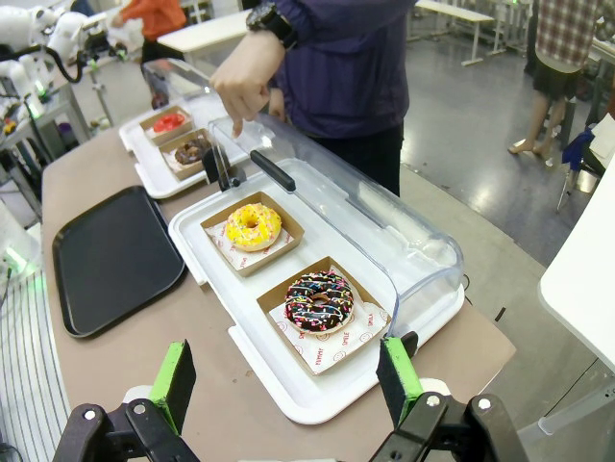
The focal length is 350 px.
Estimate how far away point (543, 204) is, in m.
1.729
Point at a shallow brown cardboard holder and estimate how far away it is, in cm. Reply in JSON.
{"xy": [293, 228], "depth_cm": 57.4}
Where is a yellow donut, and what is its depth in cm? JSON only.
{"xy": [255, 225], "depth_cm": 59.7}
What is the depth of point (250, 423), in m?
0.393
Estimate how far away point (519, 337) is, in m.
1.233
